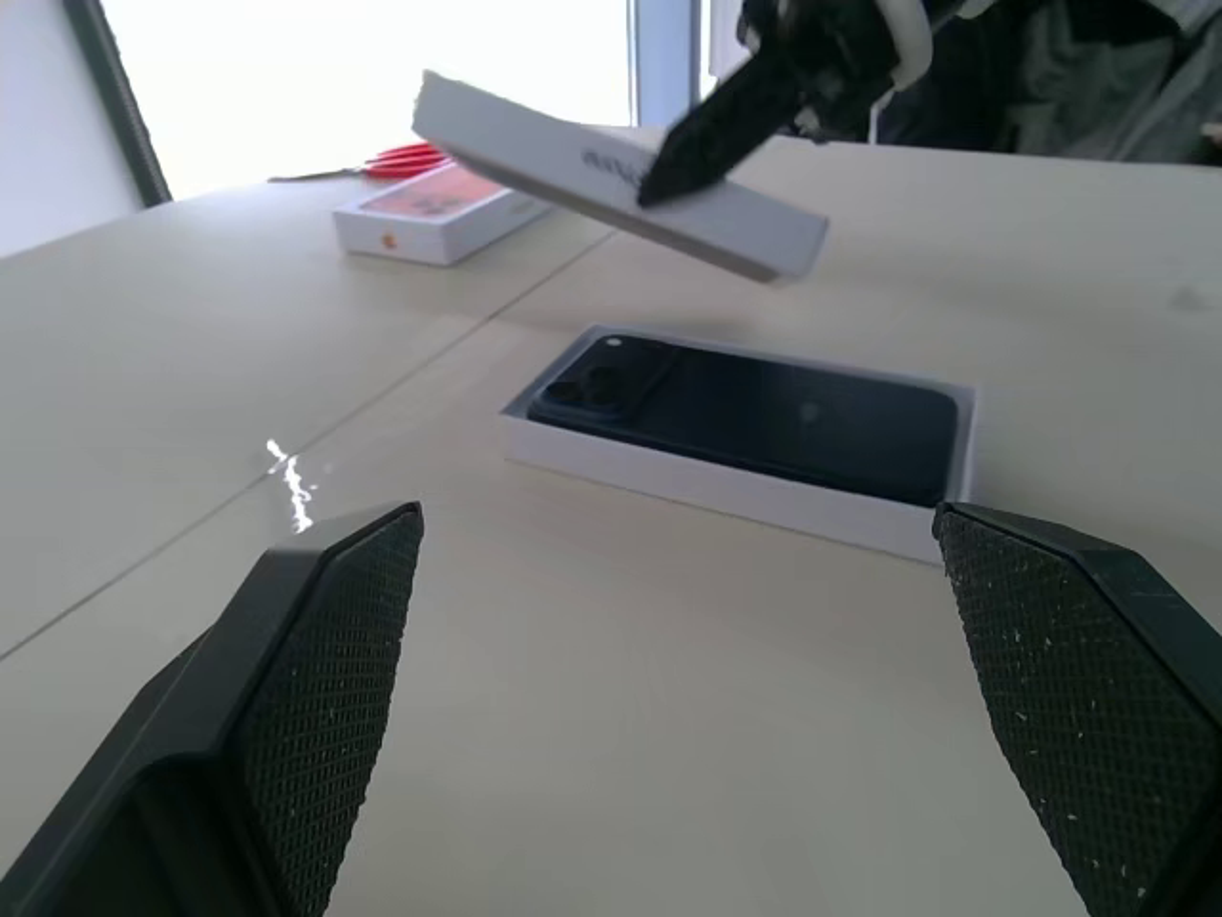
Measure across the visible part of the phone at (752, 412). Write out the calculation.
True size ~ 15.3 cm
Opposite edges: (560, 374), (951, 452)
Size in the image = sqrt((951 - 560)**2 + (452 - 374)**2) = 399 px
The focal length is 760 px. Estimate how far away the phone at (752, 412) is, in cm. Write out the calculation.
Depth = focal length * true size / size in the image = 760 * 15.3 / 399 = 29.1 cm
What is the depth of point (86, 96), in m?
0.818
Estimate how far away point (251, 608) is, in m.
0.068
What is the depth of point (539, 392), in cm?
30.7
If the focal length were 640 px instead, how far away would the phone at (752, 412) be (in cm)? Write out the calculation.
Depth = focal length * true size / size in the image = 640 * 15.3 / 399 = 24.5 cm
